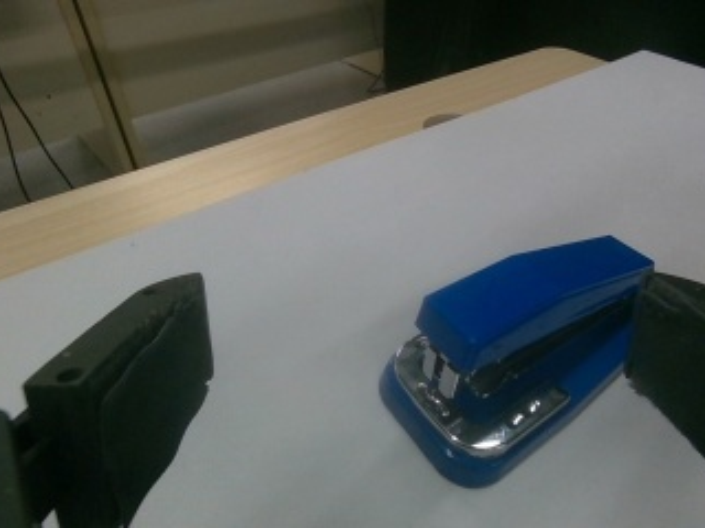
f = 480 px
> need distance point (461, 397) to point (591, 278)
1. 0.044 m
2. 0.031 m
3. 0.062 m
3.
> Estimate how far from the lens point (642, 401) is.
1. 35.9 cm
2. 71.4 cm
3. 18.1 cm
3.
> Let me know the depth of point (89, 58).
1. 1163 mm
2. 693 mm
1.
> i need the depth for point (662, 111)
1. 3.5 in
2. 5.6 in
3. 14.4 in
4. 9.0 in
3.
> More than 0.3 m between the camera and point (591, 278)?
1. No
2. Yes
1.
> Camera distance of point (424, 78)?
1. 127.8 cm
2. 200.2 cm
1.
